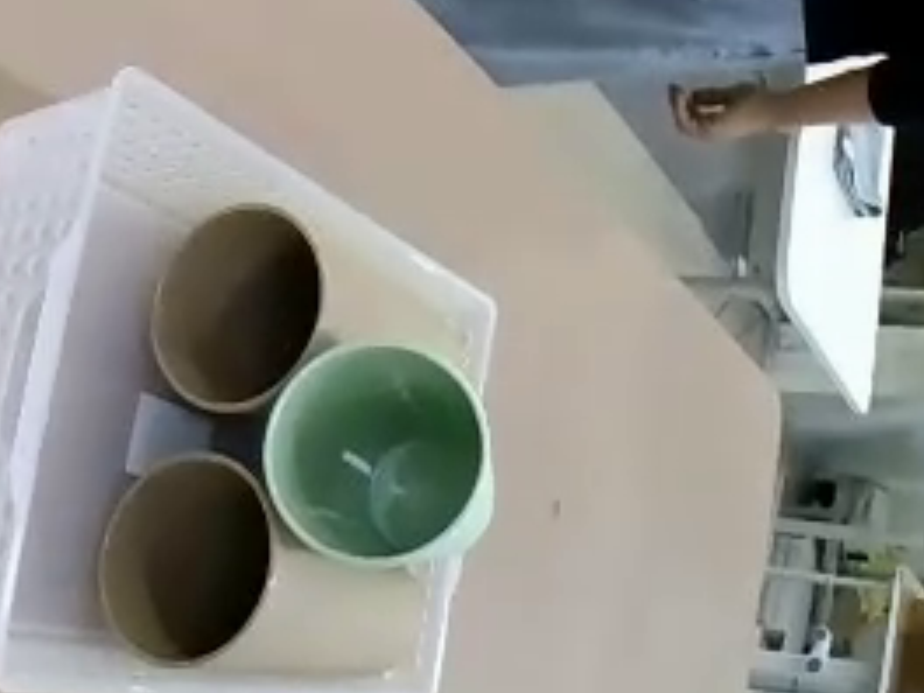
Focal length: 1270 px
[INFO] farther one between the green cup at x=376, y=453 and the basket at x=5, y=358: green cup
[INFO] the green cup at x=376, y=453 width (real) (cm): 8.7
